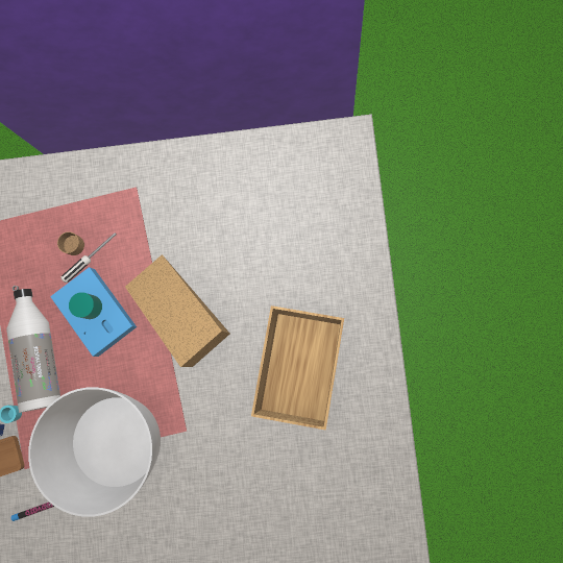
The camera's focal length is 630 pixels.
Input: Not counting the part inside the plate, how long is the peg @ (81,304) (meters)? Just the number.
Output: 0.041
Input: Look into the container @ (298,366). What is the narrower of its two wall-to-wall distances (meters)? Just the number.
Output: 0.109
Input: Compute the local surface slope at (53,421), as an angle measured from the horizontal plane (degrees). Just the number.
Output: 81
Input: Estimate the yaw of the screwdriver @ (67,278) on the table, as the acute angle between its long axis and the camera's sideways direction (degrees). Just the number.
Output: 42
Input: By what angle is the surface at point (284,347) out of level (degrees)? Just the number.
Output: 0
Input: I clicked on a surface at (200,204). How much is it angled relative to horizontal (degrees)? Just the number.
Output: 0
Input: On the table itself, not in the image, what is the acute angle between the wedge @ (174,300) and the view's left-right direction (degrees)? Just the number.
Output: 49
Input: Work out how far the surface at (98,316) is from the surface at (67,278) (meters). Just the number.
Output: 0.094
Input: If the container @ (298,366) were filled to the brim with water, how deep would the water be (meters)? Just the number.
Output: 0.109
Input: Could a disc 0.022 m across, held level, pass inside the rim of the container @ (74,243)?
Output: yes
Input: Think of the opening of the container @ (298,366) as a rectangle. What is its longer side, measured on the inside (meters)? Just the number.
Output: 0.166
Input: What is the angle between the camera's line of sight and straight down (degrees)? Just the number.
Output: 9
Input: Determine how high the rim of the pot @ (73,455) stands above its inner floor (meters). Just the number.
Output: 0.119
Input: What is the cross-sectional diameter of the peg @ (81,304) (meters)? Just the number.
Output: 0.042
